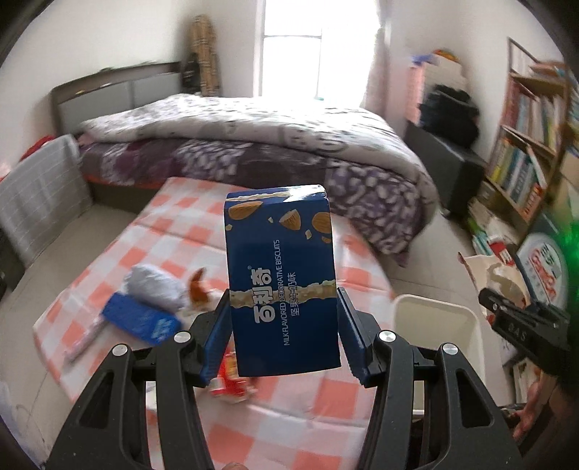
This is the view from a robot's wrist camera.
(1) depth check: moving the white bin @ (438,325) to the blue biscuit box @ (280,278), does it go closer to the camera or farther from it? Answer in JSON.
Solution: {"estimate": "closer"}
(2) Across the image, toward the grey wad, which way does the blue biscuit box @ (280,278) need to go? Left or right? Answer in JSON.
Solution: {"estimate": "left"}
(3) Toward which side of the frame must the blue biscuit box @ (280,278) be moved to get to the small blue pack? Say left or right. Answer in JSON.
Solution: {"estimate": "left"}
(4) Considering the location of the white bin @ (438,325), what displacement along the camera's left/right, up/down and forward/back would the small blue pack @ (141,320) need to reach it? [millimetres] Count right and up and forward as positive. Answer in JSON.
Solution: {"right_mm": 534, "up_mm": -59, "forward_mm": 94}
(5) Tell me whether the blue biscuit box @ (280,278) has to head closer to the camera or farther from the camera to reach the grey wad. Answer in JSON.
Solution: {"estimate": "farther"}
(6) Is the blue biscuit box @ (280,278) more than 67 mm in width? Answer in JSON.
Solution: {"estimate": false}
